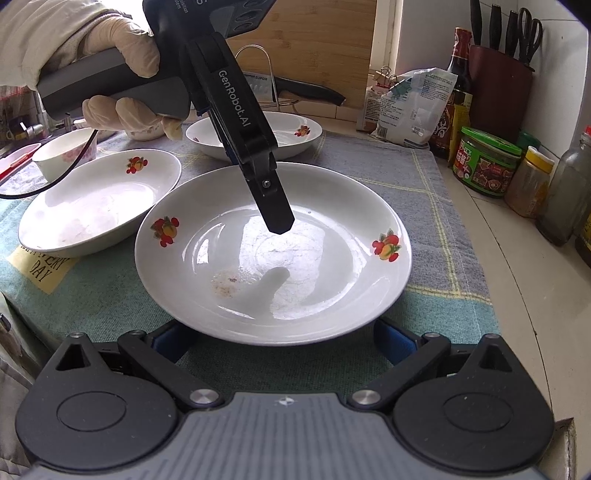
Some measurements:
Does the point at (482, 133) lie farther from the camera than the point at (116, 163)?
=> yep
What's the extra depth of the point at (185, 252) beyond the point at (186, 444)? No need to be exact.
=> 14cm
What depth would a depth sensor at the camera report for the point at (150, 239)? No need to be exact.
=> 16cm
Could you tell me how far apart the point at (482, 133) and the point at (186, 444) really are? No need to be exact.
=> 47cm
